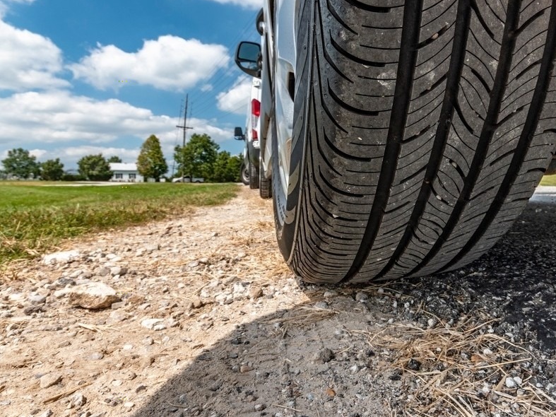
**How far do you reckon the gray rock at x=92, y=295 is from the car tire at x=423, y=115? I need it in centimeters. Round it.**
45 cm

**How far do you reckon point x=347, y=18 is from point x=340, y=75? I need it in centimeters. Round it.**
3 cm

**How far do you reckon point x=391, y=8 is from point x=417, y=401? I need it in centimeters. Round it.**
28 cm

